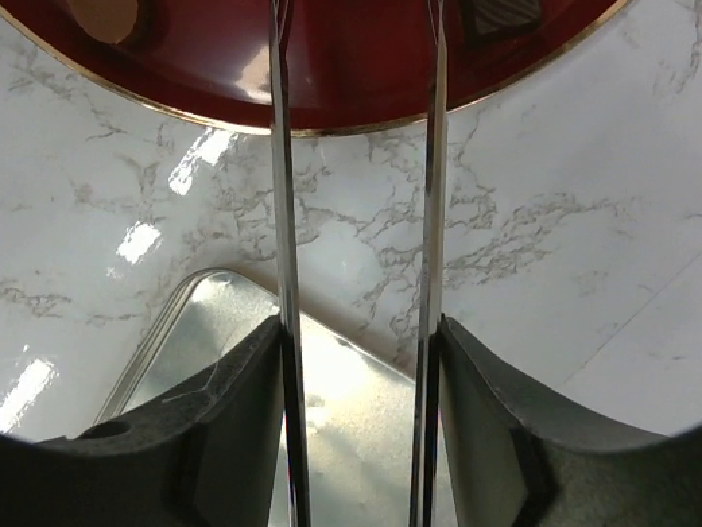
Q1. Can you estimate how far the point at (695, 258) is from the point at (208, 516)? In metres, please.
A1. 0.217

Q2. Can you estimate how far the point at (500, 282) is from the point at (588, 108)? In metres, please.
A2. 0.077

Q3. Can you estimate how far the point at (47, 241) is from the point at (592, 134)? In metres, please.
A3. 0.229

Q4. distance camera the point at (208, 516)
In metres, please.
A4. 0.075

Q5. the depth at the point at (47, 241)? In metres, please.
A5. 0.226

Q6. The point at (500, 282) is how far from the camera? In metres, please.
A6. 0.219

